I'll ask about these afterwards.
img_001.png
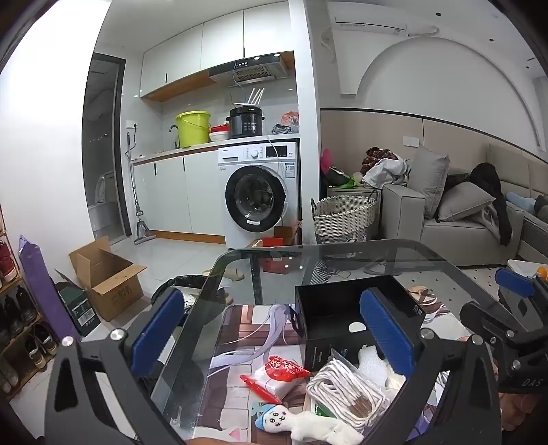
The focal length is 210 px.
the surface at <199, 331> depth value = 0.32m
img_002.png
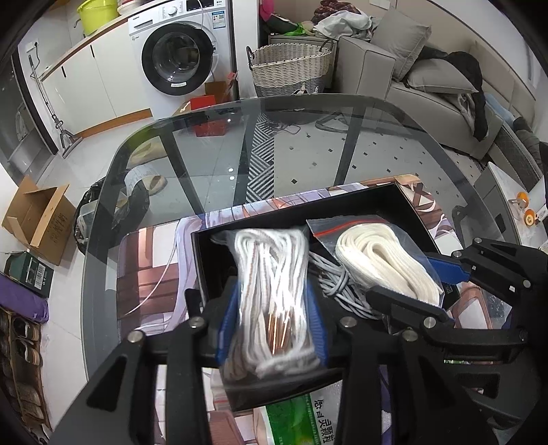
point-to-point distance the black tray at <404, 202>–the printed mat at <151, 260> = 0.26m
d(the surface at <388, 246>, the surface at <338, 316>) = 0.07m
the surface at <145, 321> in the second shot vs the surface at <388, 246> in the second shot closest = the surface at <388, 246> in the second shot
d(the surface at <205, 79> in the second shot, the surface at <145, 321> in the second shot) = 1.16m
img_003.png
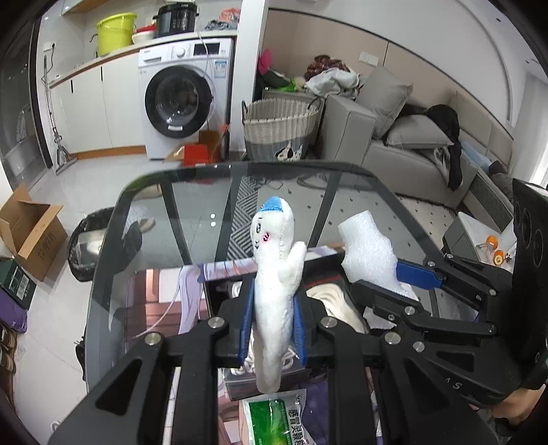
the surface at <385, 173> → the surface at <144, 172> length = 1.59m
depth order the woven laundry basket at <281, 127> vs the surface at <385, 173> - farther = the surface at <385, 173>
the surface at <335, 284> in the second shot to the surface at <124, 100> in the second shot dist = 1.75m
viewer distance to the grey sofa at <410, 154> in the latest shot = 1.10m
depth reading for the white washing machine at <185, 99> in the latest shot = 1.05m
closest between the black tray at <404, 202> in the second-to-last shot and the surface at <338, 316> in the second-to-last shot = the surface at <338, 316> in the second-to-last shot
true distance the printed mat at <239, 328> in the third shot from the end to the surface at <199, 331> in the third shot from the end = 0.07m
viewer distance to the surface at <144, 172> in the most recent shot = 1.19m
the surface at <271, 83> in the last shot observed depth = 1.18m
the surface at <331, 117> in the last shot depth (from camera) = 1.16m
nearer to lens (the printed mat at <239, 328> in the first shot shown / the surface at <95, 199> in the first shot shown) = the printed mat at <239, 328> in the first shot shown
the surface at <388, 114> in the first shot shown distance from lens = 1.53m
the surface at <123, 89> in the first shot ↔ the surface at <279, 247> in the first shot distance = 2.43m
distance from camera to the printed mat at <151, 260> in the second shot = 0.20m
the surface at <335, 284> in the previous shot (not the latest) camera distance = 0.16m
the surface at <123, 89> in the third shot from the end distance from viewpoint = 1.48m
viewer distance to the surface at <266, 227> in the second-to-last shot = 0.15m
